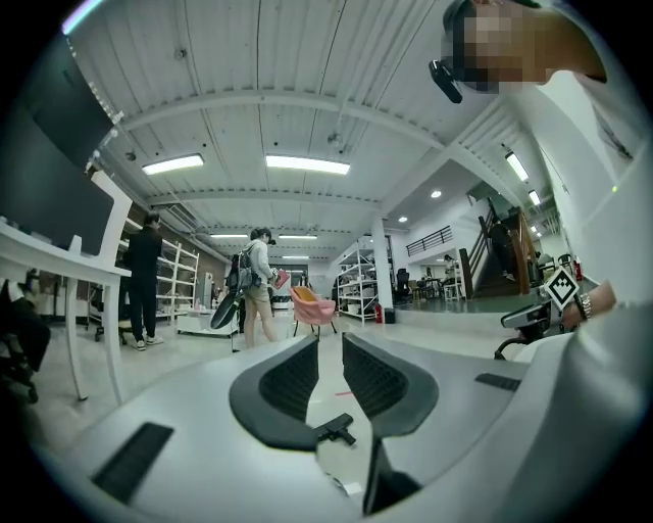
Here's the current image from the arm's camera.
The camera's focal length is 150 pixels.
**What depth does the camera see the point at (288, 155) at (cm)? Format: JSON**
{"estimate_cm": 181.9}

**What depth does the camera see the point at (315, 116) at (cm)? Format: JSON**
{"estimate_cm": 160.4}

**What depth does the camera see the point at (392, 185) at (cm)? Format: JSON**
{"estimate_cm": 303.3}

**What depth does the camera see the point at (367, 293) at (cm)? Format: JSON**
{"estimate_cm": 373.2}

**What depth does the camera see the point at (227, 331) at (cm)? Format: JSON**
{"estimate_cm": 206.1}

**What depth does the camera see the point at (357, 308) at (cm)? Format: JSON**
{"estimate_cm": 395.1}

